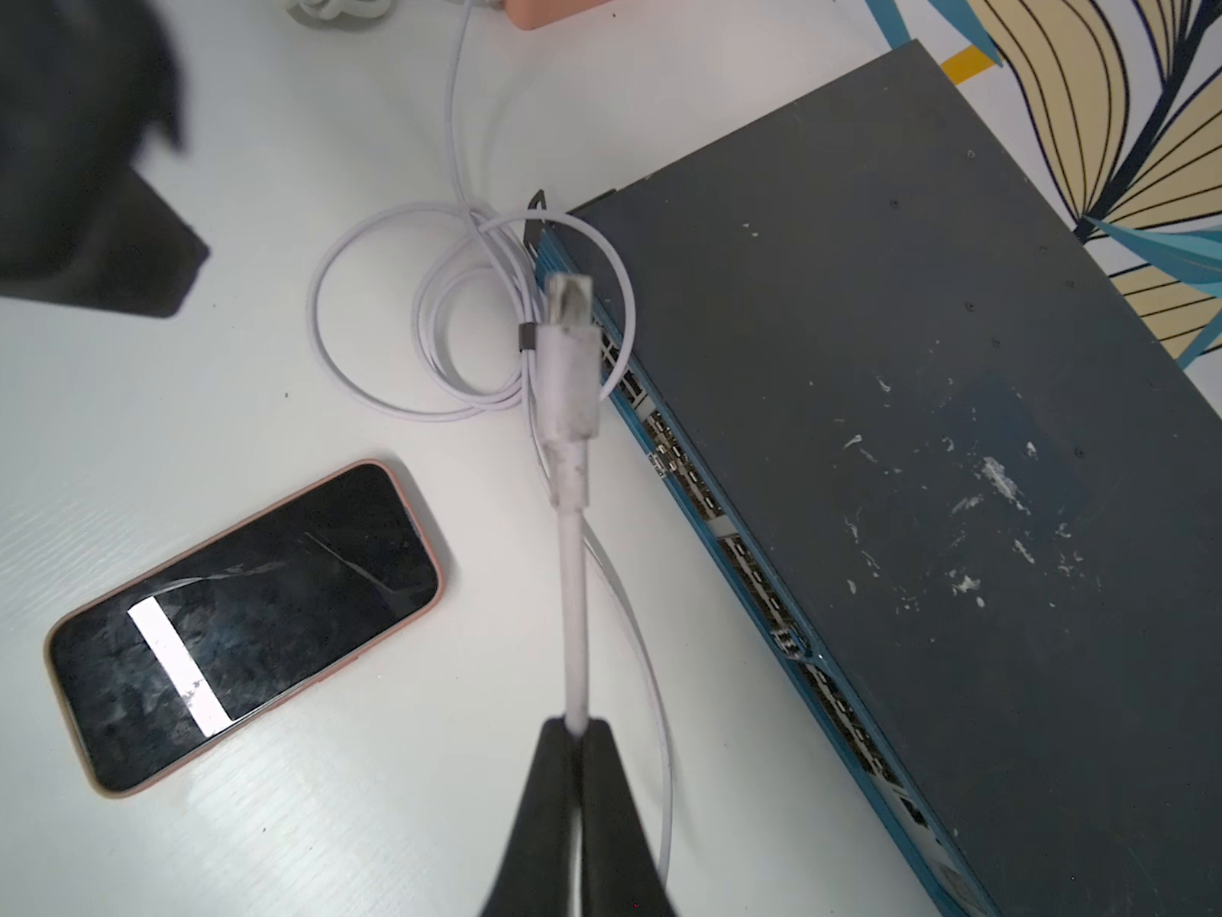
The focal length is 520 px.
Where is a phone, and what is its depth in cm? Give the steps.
Position in the image: (257, 613)
Edge pixels: (199, 546), (281, 699)
Size in pixels = √((281 − 199)² + (699 − 546)²) = 174 px
Physical size ≈ 7.2 cm
Distance from the camera = focal length × physical size ÷ size in pixels = 520 × 7.2 ÷ 174 = 21.5 cm
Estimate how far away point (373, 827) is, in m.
0.22
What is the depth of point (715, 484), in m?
0.24
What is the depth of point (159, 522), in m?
0.23
